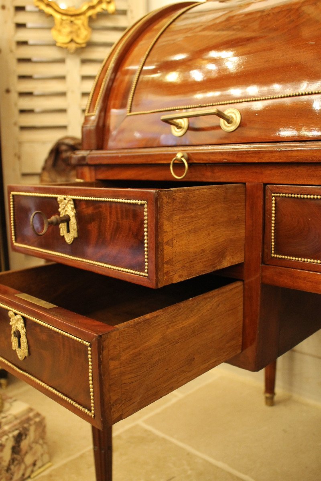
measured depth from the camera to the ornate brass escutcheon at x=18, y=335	100 cm
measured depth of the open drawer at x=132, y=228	93 cm
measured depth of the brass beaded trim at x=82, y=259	103 cm
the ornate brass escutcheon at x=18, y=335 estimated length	7 cm
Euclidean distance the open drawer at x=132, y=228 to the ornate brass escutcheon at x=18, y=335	24 cm
